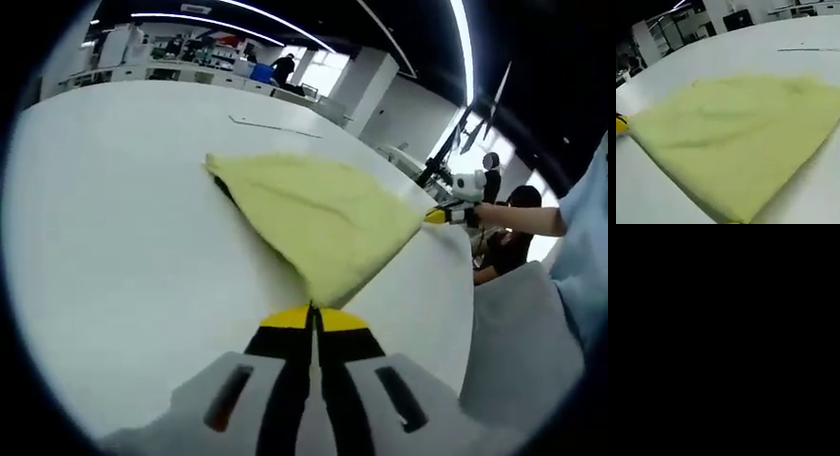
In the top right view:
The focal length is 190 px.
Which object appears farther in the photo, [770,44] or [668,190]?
[770,44]

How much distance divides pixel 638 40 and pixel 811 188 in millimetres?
6194

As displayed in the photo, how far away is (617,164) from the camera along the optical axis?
288 mm

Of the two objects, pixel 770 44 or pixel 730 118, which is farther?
pixel 770 44

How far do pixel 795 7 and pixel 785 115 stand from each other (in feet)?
7.664

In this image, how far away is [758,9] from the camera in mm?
2465

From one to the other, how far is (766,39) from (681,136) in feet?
1.778

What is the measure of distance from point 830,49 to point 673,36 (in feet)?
19.186

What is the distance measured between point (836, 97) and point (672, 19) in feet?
20.002

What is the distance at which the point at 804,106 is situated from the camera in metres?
0.199

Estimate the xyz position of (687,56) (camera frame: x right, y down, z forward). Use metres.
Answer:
(-0.226, -0.315, 1.040)

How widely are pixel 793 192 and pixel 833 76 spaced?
0.208 meters

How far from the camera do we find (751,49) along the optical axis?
0.599m

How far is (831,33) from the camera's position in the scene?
0.482 metres

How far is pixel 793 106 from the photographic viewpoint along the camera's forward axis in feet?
0.682

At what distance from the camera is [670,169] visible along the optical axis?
210mm

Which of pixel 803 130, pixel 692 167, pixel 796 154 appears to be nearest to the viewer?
pixel 796 154

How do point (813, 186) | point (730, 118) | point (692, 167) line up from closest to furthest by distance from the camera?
point (813, 186), point (692, 167), point (730, 118)

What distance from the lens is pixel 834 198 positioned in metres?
0.112

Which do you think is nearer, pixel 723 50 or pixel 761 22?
pixel 723 50

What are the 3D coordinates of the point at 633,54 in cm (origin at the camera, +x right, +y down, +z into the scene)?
(-285.7, -180.0, 520.5)

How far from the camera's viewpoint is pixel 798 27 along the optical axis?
70.4cm

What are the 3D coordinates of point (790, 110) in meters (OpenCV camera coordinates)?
(0.069, -0.003, 0.203)
